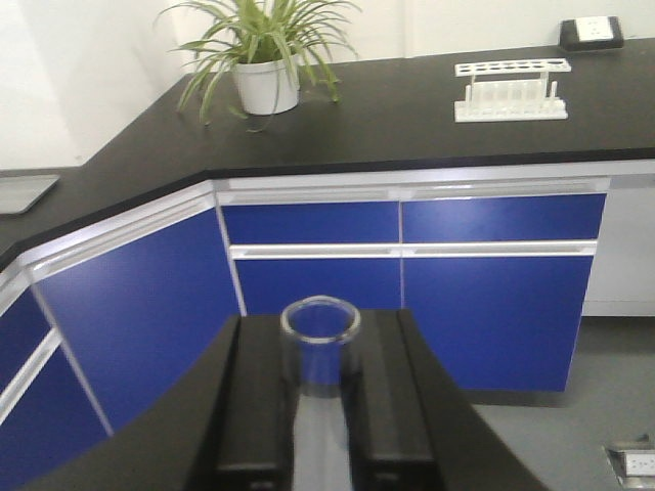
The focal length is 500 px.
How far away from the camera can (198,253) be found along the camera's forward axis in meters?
1.085

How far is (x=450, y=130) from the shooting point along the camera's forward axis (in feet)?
3.382

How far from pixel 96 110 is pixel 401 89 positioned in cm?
72.5

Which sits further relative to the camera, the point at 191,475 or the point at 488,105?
the point at 488,105

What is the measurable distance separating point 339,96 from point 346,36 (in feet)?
1.120

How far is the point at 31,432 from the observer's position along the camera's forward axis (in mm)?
893

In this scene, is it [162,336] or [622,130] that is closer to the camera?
[622,130]

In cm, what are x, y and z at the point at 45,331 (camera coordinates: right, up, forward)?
(-50.5, -20.2, 94.3)

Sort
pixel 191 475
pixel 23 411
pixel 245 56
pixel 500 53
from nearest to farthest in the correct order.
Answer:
pixel 191 475 → pixel 23 411 → pixel 245 56 → pixel 500 53

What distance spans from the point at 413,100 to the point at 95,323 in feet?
2.792

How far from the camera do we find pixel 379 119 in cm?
112.3

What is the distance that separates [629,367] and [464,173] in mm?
896

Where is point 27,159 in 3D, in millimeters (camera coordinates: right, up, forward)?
(-615, 136, 1076)

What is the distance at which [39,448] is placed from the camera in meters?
0.912

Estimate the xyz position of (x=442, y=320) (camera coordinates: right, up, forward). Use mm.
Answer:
(291, -227, 1176)

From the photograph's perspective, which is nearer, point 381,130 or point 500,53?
point 381,130

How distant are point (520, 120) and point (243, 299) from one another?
2.397 feet

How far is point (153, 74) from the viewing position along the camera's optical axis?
1.400 m

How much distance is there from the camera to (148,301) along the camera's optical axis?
1.059m

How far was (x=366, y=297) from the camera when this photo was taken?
1158mm

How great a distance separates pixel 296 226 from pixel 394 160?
0.264m

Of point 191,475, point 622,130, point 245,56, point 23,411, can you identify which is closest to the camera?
point 191,475

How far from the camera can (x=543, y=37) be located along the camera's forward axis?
1.467 meters
